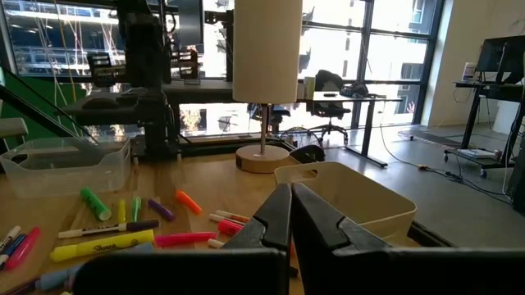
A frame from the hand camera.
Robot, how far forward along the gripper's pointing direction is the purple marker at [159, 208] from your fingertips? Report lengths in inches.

Approx. 11.7 in

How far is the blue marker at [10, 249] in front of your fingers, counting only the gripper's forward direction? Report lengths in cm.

Approx. 18.0 cm

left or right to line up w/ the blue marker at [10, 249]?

Left

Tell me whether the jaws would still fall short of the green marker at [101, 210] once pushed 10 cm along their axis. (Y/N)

Y

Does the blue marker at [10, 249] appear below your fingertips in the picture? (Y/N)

Y

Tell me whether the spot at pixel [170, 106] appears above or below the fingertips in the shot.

Above

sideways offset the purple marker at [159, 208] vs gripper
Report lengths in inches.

7.9 in left

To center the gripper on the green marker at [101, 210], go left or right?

Left

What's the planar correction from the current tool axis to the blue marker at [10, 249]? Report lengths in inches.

13.8 in left / 7.5 in down

